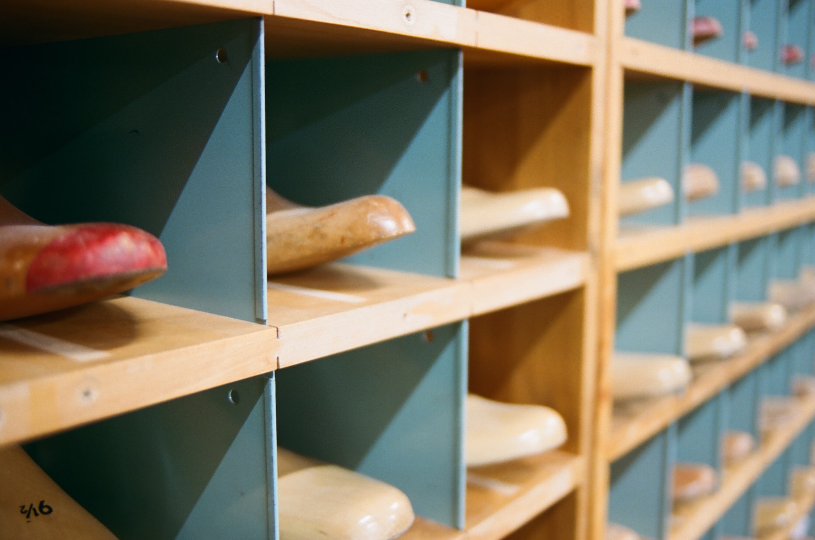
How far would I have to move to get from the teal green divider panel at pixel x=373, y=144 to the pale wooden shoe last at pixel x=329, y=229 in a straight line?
That's roughly 0.13 m.
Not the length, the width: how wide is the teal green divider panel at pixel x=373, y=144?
It's about 0.22 m across.
